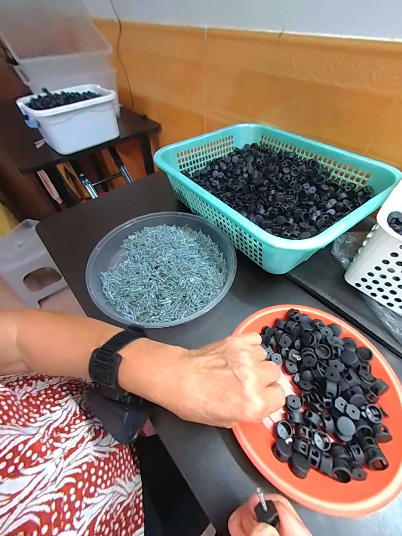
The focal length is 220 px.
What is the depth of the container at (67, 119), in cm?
74.0
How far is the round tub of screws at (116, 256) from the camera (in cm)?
37.4
